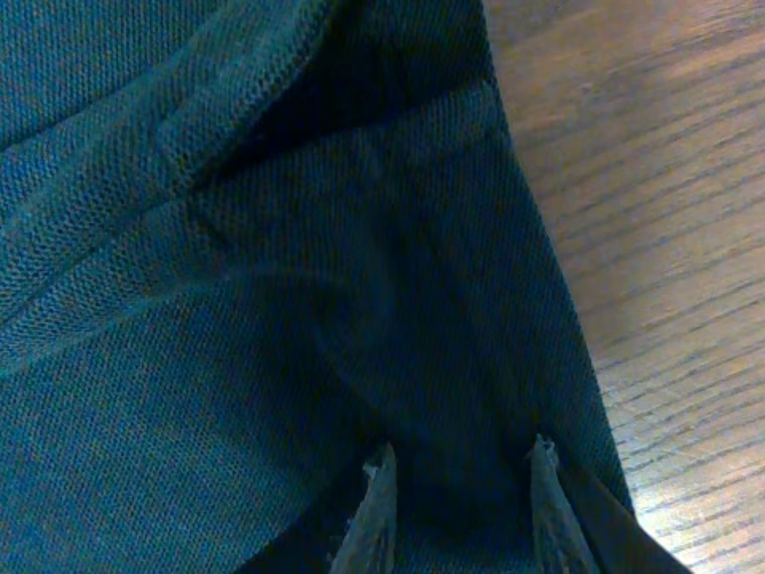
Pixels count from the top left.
You're trying to reach the garment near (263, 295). Move left or right?
A: right
B: left
=> B
In the direction the fingers point, how far is the garment ahead of the jaws?
=> 0.010 meters
